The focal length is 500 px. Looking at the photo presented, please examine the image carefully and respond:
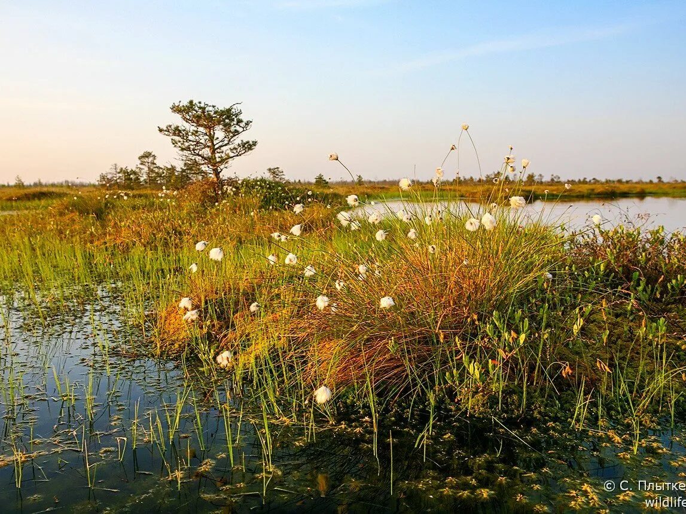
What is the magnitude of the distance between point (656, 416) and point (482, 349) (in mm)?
1185

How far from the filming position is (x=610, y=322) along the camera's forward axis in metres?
4.54

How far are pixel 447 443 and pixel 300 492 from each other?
1.00 meters

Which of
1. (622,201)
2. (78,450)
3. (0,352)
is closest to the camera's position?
(78,450)

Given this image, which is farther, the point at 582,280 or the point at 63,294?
the point at 63,294

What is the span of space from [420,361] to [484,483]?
117 cm

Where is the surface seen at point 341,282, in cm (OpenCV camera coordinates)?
(-1, 21, 407)

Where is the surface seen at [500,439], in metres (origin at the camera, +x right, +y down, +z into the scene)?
(0.98, 1.14, 3.18)

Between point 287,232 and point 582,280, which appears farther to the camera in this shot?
point 287,232

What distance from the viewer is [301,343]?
14.5ft

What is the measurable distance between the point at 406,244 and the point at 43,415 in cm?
303

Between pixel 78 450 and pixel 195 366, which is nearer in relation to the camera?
pixel 78 450

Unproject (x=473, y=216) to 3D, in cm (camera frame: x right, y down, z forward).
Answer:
(113, -35, 439)

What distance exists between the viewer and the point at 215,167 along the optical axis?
17222 millimetres

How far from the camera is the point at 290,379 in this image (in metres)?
4.04

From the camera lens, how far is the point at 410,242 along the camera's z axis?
4.39m

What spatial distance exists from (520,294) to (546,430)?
120cm

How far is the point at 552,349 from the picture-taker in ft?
12.4

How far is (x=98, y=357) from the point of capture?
4692 millimetres

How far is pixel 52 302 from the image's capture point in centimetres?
653

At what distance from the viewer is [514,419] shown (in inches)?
135

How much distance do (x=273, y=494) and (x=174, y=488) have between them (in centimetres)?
54

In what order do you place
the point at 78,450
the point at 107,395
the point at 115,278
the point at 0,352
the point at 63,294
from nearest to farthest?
1. the point at 78,450
2. the point at 107,395
3. the point at 0,352
4. the point at 63,294
5. the point at 115,278
